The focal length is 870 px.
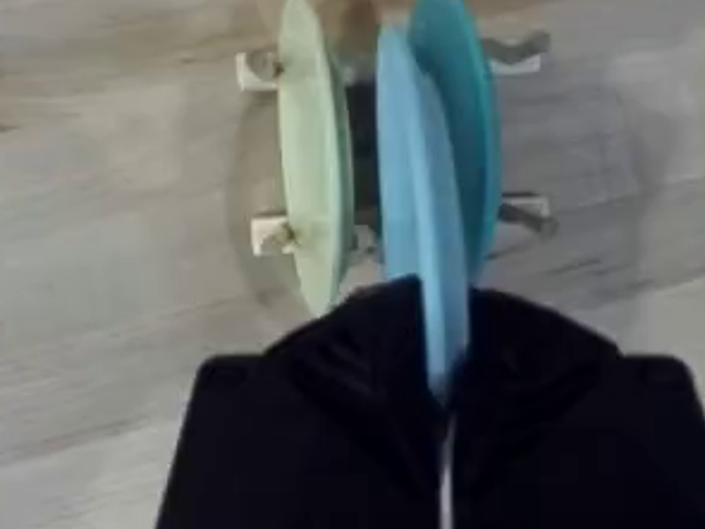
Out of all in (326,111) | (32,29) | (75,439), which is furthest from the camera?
(75,439)

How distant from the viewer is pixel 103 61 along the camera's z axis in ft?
1.223

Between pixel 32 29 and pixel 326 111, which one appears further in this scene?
pixel 32 29

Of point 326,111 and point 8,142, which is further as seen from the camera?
point 8,142

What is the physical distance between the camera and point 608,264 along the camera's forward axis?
0.389 meters

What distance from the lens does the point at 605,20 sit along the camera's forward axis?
1.227 ft

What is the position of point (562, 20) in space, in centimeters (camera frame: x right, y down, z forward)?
(9.2, -10.7, 37.4)

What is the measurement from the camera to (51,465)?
1.303 ft

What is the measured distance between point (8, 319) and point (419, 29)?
8.50 inches

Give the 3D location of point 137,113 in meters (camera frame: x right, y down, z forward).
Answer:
(-0.089, -0.064, 0.376)

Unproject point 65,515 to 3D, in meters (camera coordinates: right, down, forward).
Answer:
(-0.124, 0.110, 0.401)

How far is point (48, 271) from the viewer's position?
38.5 cm

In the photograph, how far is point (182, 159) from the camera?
379 mm

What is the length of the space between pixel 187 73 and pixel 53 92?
2.17 inches

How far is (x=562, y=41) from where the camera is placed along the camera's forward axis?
14.77 inches

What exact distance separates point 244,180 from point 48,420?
0.134m

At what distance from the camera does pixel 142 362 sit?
1.284 ft

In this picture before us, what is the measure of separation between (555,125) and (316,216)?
0.403ft

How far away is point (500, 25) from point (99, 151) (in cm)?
17.9

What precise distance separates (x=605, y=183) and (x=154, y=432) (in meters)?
0.229

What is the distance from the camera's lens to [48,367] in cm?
39.1

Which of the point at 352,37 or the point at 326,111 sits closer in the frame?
the point at 326,111

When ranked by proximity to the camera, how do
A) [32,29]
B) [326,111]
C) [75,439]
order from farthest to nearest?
[75,439], [32,29], [326,111]
